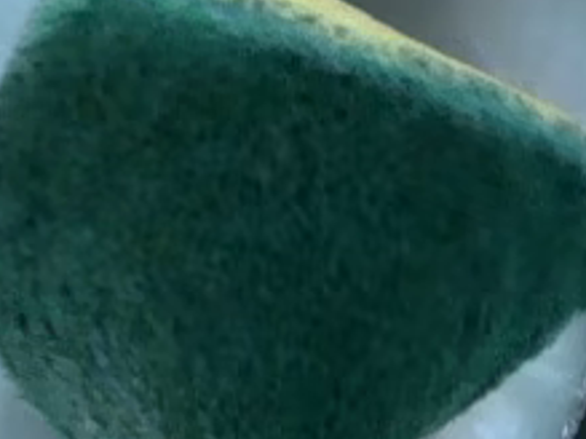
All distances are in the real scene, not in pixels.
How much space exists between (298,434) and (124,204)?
0.085ft

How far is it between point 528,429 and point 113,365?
0.10 meters

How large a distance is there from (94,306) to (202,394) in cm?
1.3

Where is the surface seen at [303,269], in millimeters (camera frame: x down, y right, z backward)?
(4, 1, -75)

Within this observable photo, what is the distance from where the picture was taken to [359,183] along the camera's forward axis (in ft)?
0.24

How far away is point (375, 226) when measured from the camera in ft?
0.25

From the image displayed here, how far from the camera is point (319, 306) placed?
76 mm

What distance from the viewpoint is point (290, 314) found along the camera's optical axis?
7.6 centimetres

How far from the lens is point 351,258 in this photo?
75 mm

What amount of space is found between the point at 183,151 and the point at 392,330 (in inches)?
0.95

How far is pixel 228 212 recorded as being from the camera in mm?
74

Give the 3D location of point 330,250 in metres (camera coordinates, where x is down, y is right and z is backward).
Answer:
(0.003, 0.003, -0.075)

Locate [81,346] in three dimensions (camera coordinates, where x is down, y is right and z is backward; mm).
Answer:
(12, -20, -80)

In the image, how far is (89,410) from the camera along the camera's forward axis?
85mm

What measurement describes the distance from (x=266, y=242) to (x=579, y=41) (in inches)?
3.41

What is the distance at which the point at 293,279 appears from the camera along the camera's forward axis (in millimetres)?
75

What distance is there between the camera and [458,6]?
14.0 cm
